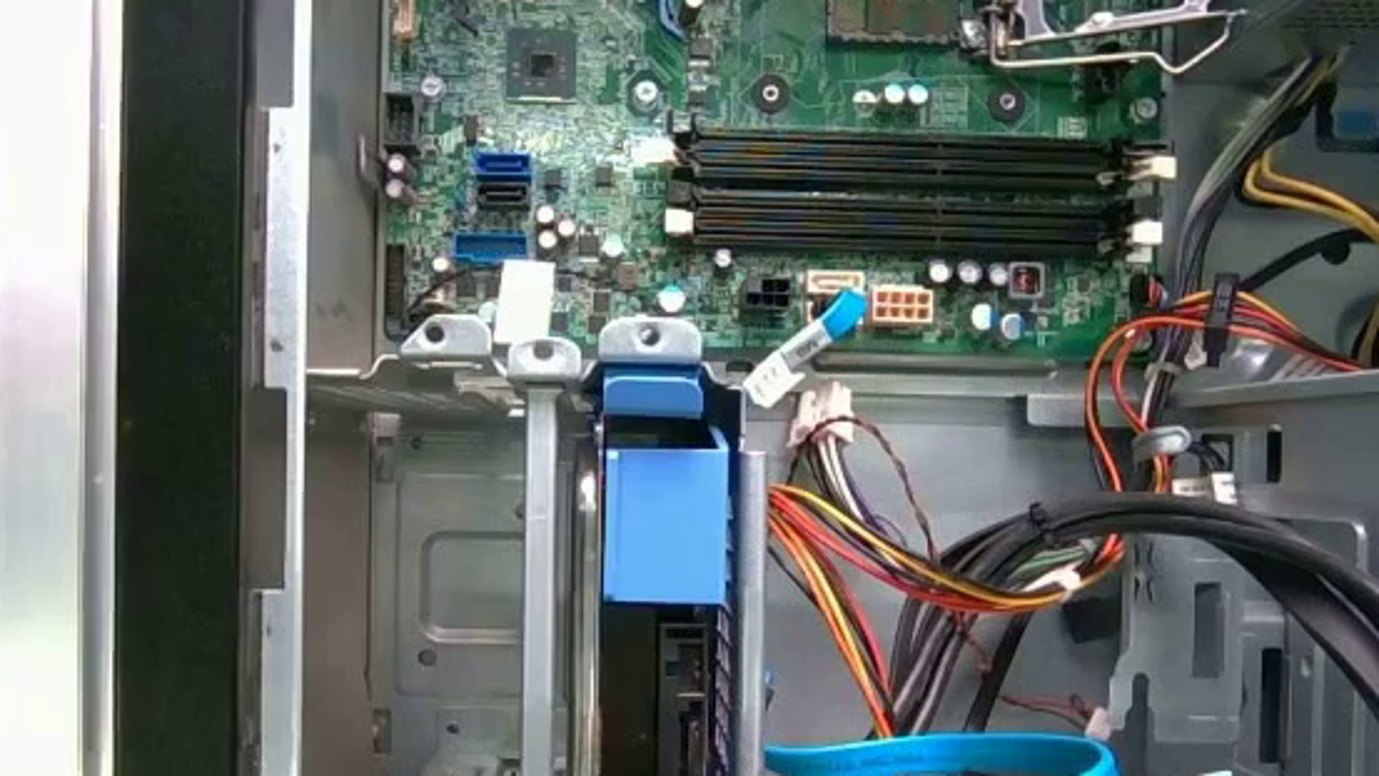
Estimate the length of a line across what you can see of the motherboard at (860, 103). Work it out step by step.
Physical span ≈ 24.1 cm
Edge pixels: (385, 100), (1163, 106)
Apparent span = √((1163 − 385)² + (106 − 100)²) = 778 px
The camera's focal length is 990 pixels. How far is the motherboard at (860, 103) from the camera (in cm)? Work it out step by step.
Depth = focal length × physical span ÷ apparent span = 990 × 24.1 ÷ 778 = 30.7 cm
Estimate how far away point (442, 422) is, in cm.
31.7
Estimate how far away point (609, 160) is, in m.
0.305
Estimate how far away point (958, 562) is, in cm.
27.3
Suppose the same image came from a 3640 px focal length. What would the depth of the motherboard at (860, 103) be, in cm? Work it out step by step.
Depth = focal length × physical span ÷ apparent span = 3640 × 24.1 ÷ 778 = 112.8 cm
